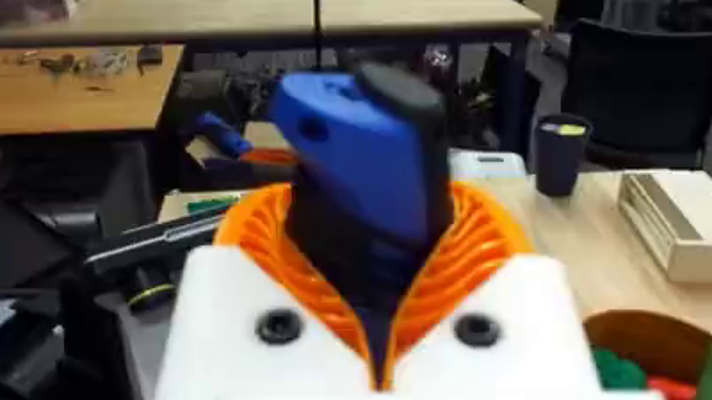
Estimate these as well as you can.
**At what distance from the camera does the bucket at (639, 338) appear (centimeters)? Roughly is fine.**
I'd estimate 57 cm.

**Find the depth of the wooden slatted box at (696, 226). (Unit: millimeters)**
Its depth is about 769 mm.

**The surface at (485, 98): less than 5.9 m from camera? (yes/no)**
yes

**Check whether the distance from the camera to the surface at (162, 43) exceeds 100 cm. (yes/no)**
yes

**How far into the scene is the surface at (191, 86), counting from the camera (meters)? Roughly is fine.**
Somewhere near 2.79 m.

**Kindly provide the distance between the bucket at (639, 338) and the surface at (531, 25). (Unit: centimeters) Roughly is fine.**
Approximately 188 cm.

